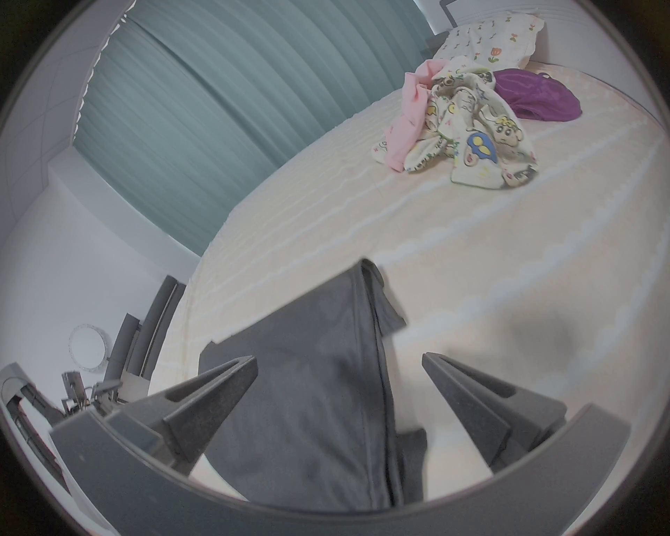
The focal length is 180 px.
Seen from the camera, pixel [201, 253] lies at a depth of 209.3 centimeters.
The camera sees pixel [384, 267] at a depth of 18.3 centimeters.
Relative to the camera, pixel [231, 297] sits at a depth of 37.2 centimeters.
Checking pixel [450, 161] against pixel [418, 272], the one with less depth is pixel [418, 272].
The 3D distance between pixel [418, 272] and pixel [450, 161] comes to 18.7 centimeters.
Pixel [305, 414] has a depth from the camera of 12.7 centimeters.
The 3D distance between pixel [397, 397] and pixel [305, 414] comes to 7.8 centimeters.
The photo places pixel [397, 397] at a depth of 11.1 centimeters.
